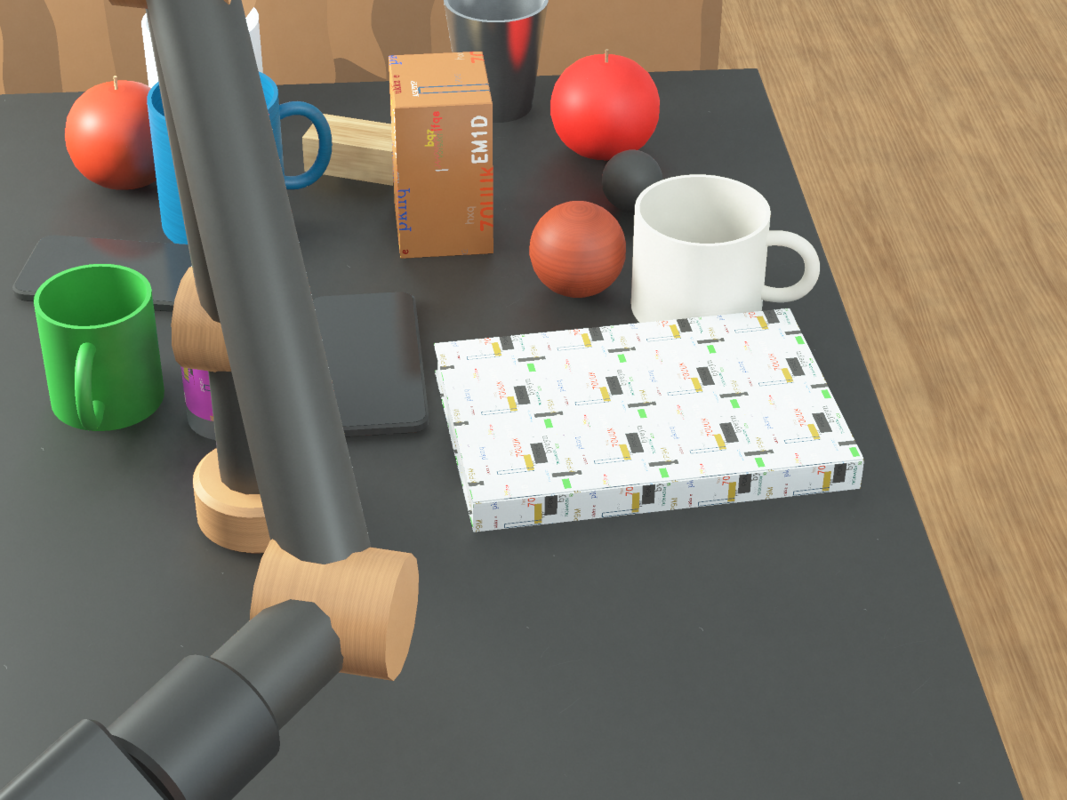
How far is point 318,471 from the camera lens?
92.7cm

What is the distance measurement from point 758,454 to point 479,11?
540 millimetres

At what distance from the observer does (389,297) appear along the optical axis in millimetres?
1410

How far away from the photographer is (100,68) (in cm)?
189.8

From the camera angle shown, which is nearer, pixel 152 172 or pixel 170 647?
pixel 170 647

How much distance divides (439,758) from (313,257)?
494 mm

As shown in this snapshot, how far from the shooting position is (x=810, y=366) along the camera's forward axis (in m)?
1.324

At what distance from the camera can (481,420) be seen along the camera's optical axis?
127.6 centimetres

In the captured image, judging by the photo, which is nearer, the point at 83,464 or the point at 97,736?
the point at 97,736

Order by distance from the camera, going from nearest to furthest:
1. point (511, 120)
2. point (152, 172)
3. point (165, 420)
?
point (165, 420), point (152, 172), point (511, 120)

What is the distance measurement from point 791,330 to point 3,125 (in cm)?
66.3

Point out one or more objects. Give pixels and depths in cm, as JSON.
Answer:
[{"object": "block", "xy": [354, 149], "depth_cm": 153.4}]

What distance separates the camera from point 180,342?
113.2 centimetres

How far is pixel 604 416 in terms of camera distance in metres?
1.280

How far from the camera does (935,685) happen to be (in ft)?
3.693

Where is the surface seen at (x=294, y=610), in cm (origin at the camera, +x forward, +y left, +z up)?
(90.8, 10.6, -9.3)

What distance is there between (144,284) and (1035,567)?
116.1cm

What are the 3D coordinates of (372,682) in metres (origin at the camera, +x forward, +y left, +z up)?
(1.125, 0.089, -0.155)
